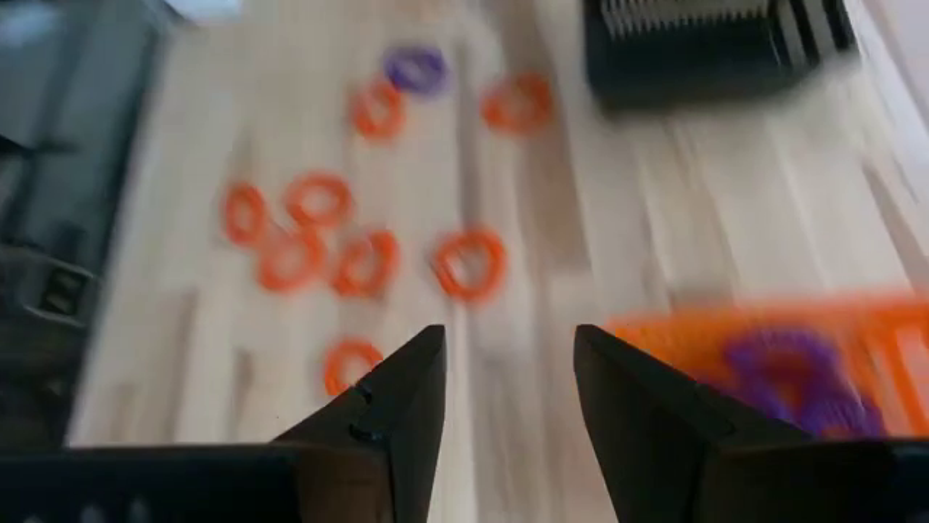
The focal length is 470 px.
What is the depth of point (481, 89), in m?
0.393
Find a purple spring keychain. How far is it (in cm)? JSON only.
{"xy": [414, 63], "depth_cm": 42.0}
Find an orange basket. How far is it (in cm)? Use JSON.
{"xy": [873, 326], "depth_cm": 24.0}
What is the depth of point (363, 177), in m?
0.387
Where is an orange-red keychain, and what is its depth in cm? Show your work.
Location: (379, 246)
Edges: (338, 262), (398, 262)
Size in the image = 398 - 338 = 60 px
Physical size: about 4.8 cm
Depth = focal length * physical size / size in the image = 470 * 4.8 / 60 = 37.6 cm
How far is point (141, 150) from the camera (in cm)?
45.9
